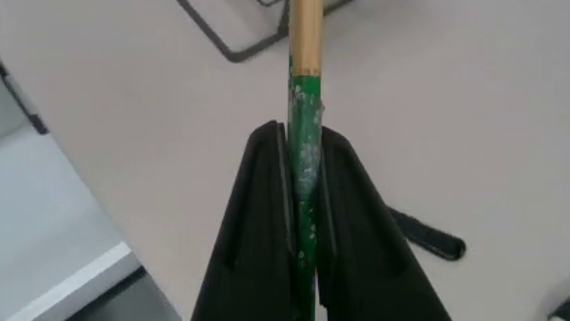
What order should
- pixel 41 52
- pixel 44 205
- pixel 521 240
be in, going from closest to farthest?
pixel 41 52 → pixel 521 240 → pixel 44 205

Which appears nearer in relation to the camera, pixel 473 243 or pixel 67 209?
pixel 473 243

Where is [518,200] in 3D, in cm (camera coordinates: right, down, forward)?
(22.1, 3.8, 43.6)

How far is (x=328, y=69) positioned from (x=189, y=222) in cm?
20.2

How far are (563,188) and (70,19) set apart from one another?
48.9 cm

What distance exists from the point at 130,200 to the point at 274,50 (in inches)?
7.52

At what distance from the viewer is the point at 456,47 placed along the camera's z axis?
19.59 inches

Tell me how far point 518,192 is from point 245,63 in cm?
28.6

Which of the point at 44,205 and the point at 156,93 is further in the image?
the point at 44,205

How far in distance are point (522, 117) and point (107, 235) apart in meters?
0.590

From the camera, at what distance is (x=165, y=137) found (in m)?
0.347

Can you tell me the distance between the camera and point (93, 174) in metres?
0.318

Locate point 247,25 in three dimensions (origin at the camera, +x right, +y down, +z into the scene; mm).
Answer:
(-36, -126, 418)

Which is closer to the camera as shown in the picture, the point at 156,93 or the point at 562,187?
the point at 156,93

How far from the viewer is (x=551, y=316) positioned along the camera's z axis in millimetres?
387

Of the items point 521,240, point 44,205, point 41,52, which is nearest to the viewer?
point 41,52

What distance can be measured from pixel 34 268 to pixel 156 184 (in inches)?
17.62

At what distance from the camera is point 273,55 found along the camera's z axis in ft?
1.350

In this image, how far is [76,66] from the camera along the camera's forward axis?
13.70 inches

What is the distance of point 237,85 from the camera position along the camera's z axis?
0.386m

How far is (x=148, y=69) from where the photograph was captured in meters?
0.368

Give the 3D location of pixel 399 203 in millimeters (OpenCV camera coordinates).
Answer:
(97, 37, 391)

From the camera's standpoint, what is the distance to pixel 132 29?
0.379m
